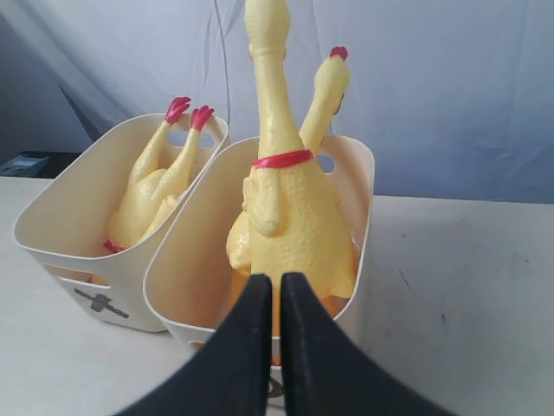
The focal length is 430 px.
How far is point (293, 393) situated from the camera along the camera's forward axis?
0.083 meters

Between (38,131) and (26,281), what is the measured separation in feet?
2.071

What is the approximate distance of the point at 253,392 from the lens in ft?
0.217

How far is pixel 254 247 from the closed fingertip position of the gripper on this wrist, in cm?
24.2

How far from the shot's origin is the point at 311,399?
0.063 m

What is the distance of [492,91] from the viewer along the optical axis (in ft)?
1.839

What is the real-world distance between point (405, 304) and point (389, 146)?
291 mm

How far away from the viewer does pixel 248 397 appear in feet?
0.208

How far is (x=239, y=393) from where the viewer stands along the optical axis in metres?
0.065

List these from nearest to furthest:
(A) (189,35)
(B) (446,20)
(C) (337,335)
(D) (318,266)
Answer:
(C) (337,335) < (D) (318,266) < (B) (446,20) < (A) (189,35)

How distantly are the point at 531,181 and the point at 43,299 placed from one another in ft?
2.276

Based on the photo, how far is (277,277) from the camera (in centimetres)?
34.5

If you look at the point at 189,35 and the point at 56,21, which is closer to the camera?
the point at 189,35

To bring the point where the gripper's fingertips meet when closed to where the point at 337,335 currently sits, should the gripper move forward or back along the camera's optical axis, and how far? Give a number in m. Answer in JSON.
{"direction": "back", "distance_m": 0.036}

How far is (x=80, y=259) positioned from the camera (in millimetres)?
392

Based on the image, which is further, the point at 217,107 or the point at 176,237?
the point at 217,107

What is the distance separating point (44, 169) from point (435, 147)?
3.222ft

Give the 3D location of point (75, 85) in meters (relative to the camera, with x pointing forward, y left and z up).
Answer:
(0.889, 0.413, 0.215)

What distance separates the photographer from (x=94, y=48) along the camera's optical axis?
2.557 ft

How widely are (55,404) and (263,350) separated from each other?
0.465m

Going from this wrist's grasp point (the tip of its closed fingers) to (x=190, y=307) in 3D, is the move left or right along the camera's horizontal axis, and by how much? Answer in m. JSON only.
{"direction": "left", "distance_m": 0.083}

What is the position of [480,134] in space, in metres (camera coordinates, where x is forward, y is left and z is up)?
(0.605, -0.288, 0.077)

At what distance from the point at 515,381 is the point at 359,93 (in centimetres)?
40.9

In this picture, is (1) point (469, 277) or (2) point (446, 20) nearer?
(1) point (469, 277)

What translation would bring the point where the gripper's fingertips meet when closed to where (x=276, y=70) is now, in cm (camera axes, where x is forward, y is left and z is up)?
(22.3, -0.1, 12.7)

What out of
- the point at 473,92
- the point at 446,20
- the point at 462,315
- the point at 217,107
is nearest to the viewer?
the point at 462,315

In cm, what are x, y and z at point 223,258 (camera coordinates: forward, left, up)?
(48.8, 6.0, -7.9)
